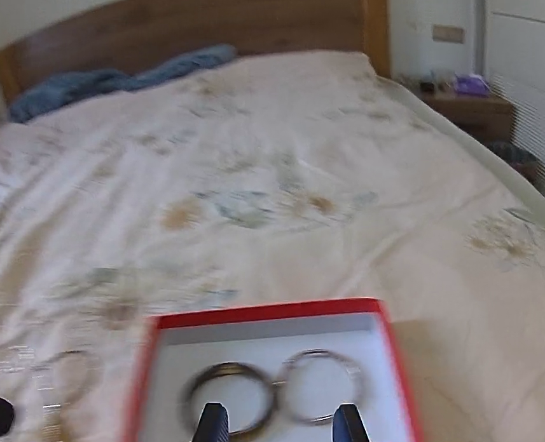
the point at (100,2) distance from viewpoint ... 1.48 m
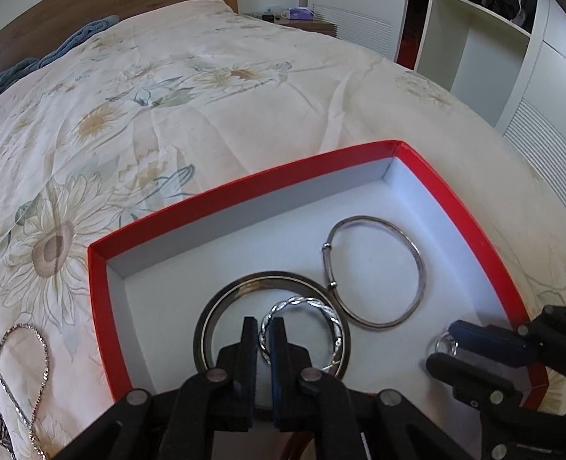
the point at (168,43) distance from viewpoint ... 0.50 m
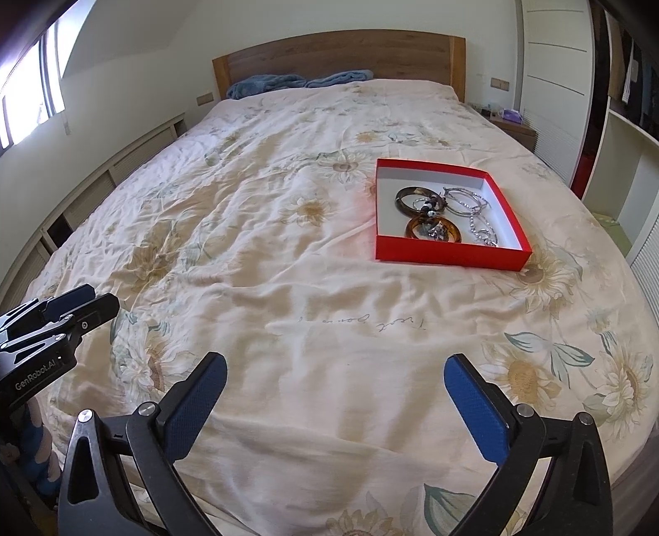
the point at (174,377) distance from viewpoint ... 0.20 m
